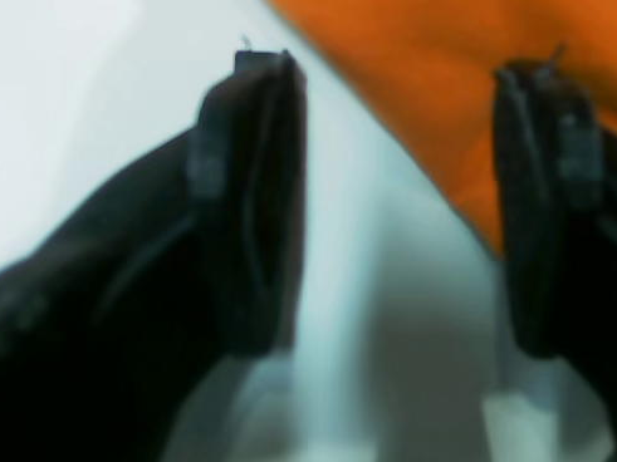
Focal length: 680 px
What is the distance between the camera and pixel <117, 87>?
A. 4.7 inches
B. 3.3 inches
A. 4.7 inches
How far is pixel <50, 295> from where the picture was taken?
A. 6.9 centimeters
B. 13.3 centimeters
A. 6.9 centimeters
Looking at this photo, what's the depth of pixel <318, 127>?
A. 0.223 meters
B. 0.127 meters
B. 0.127 meters
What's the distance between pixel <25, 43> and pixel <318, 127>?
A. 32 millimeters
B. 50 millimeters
B. 50 millimeters
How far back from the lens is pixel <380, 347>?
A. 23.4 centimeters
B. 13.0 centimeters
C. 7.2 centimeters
B. 13.0 centimeters
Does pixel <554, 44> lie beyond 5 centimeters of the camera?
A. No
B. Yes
B. Yes
